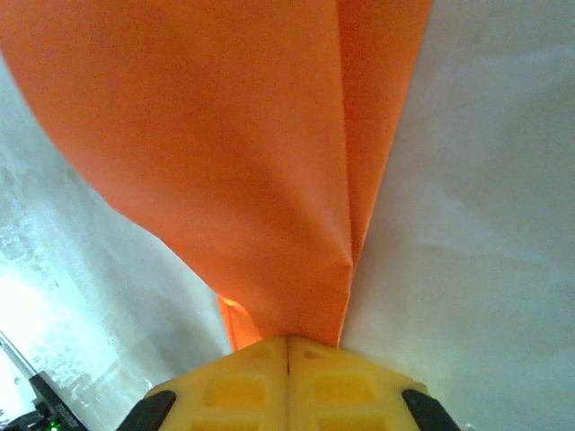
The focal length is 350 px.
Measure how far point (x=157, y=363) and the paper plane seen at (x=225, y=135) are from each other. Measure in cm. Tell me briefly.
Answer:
Around 13cm, point to point.
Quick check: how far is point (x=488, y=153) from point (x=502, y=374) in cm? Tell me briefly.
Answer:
Straight line: 4cm.
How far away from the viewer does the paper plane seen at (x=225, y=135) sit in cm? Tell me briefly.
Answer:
7cm.
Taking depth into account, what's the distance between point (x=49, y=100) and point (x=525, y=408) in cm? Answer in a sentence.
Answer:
It's about 14cm.
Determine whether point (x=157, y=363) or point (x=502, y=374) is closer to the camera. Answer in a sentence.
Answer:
It looks like point (x=502, y=374) is nearer.
